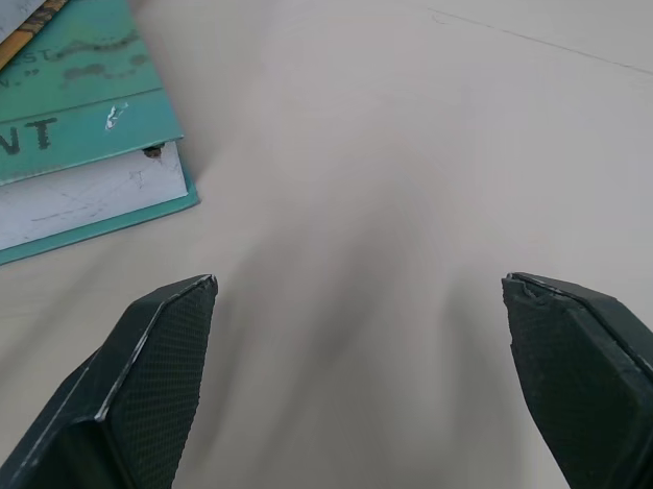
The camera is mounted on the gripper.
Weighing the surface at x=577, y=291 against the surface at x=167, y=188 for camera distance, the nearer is the surface at x=577, y=291.
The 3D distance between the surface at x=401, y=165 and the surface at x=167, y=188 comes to 9 cm.
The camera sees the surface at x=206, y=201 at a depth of 14 cm.
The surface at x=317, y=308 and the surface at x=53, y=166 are 9 cm apart.
